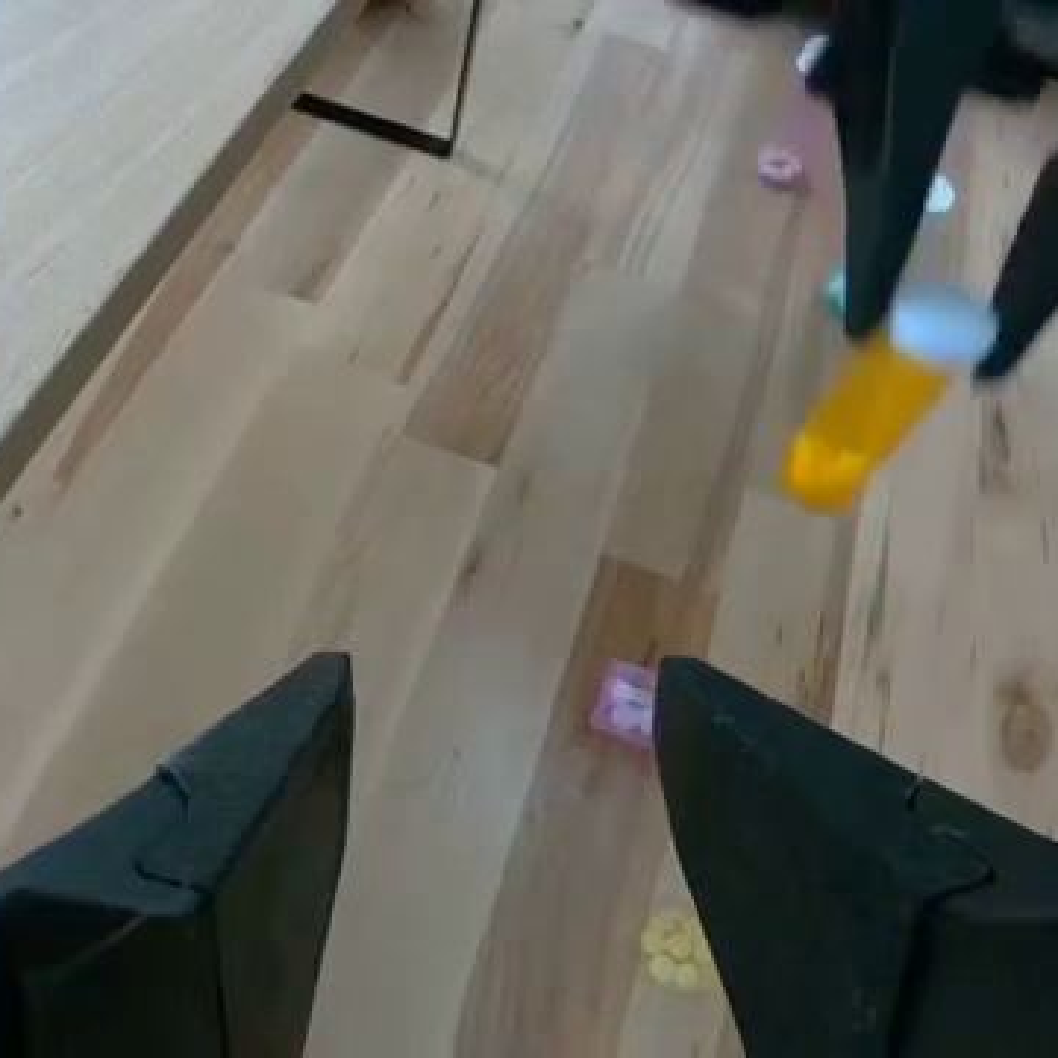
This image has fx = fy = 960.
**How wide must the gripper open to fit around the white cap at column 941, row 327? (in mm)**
25 mm

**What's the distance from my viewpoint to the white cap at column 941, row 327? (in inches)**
8.9 in

